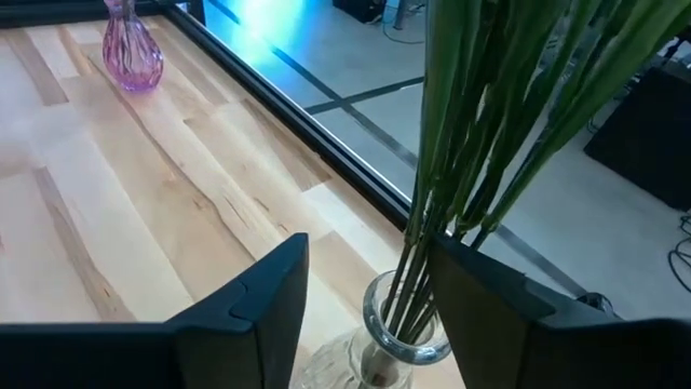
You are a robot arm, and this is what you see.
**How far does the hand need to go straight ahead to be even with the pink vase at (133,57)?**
roughly 32 cm

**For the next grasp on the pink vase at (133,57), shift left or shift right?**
left

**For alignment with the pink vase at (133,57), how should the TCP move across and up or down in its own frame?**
left by 25 cm, up by 6 cm

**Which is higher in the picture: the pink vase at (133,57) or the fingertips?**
the pink vase at (133,57)

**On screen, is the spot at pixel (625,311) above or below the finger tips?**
below

